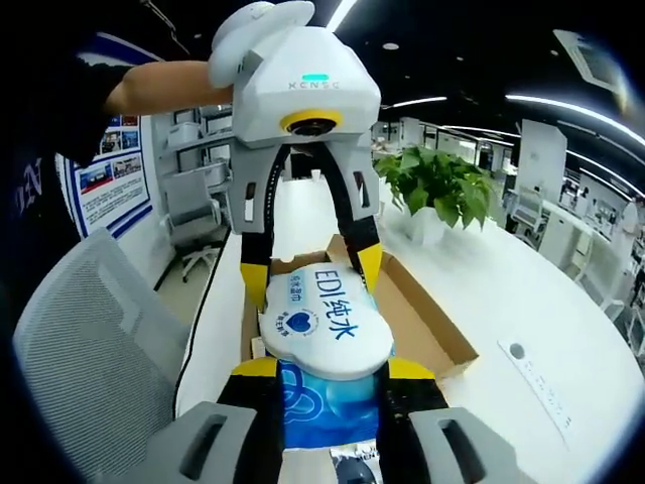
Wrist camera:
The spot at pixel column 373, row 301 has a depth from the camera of 5.2 inches.
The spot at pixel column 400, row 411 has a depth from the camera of 2.3 inches.
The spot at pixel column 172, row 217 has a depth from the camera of 65.5 inches.
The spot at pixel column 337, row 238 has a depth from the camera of 16.2 inches.
